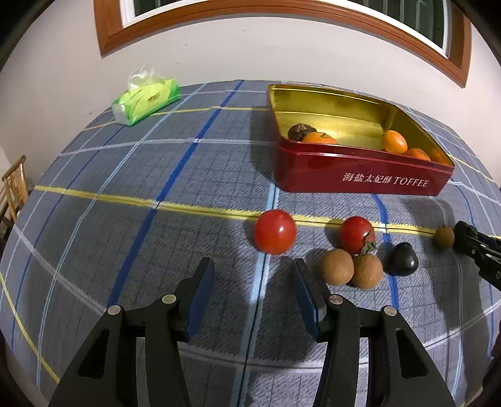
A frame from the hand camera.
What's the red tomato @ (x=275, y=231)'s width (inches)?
roughly 1.1 in

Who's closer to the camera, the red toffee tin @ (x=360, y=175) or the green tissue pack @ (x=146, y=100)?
the red toffee tin

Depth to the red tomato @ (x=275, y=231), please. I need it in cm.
roughly 11.8 cm

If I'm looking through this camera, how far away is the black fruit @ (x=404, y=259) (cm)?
roughly 10.5 cm

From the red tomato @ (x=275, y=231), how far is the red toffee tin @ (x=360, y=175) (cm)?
roughly 9.9 cm

